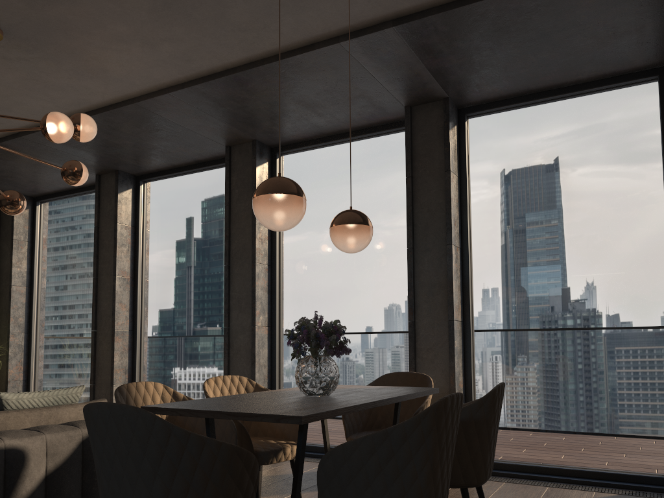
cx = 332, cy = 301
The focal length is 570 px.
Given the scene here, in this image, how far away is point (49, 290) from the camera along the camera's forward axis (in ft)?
24.2

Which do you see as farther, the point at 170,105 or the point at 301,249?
the point at 301,249

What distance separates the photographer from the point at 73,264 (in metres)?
7.18

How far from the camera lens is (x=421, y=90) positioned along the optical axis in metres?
4.50

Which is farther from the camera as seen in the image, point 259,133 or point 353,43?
point 259,133

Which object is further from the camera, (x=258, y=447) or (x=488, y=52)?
(x=488, y=52)

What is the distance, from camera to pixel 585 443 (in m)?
4.24

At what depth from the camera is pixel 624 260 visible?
4197mm

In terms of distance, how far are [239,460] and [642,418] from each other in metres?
3.36

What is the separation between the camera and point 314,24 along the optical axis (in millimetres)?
3660

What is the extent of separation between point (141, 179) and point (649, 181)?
5.18 meters

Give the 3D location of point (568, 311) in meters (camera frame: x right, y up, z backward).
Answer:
(1.80, -0.08, -4.36)

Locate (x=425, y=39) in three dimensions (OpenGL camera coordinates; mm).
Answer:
(613, 1717, -3748)

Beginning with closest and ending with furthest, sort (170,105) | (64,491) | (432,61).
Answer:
(64,491), (432,61), (170,105)

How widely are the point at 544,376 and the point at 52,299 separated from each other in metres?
6.00

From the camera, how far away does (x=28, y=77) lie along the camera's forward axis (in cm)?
434

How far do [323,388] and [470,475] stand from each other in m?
0.76

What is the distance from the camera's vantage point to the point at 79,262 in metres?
7.13

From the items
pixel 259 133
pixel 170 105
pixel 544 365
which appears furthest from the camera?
pixel 259 133

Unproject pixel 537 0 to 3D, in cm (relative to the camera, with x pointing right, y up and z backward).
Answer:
(120, 175, -333)

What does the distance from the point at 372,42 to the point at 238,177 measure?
7.44 feet

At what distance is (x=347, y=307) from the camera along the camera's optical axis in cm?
527

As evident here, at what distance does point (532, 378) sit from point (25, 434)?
3.47 m
